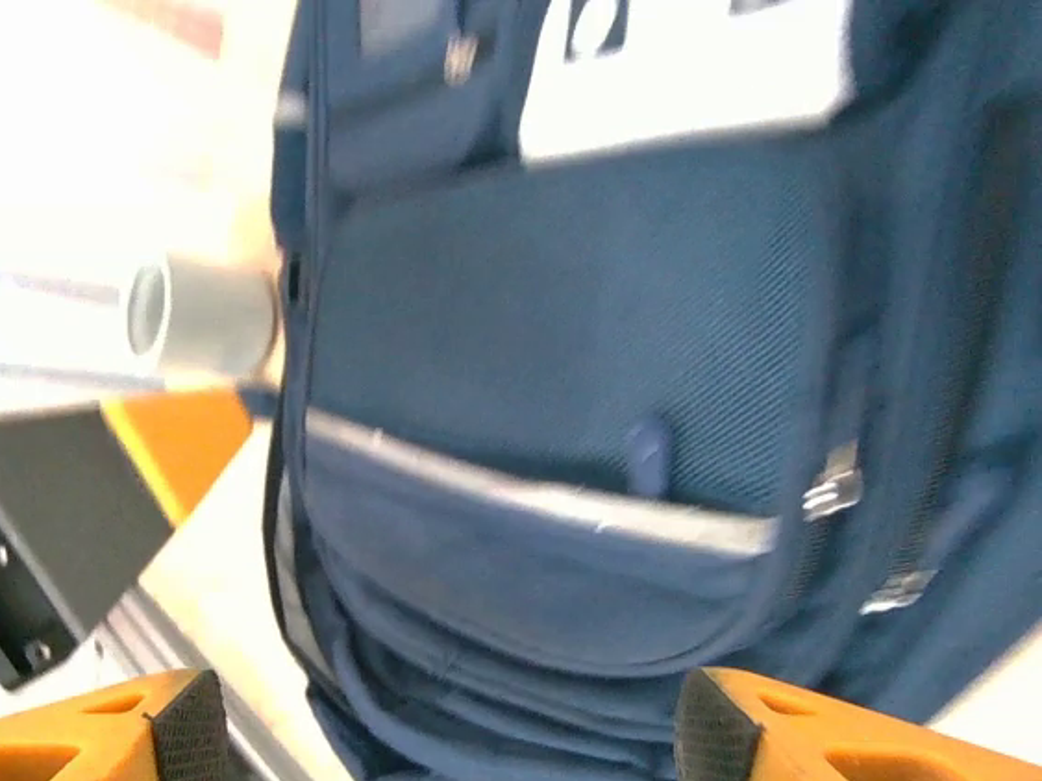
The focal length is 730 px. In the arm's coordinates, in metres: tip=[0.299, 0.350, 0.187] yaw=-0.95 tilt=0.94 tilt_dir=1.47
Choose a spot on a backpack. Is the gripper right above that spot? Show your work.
Backpack: at (604, 315)
Going straight down, the gripper lands at: (816, 618)
Gap right in the image ≈ -0.049 m
Gap up in the image ≈ 0.085 m
Image right, in the arm's axes = (cos(yaw), sin(yaw)) = (cos(-0.95), sin(-0.95)) = (0.582, -0.813)
Image up, in the arm's axes = (-sin(yaw), cos(yaw)) = (0.813, 0.582)
Move = gap right × image right + gap up × image up = -0.049 × (0.582, -0.813) + 0.085 × (0.813, 0.582) = (0.041, 0.089) m
New position = tip + move = (0.299, 0.350) + (0.041, 0.089) = (0.340, 0.439) m
Length of the move = √(0.041² + 0.089²) = 0.098 m
Lined up (within 0.02 m)? 0.098 ≥ 0.02, so no
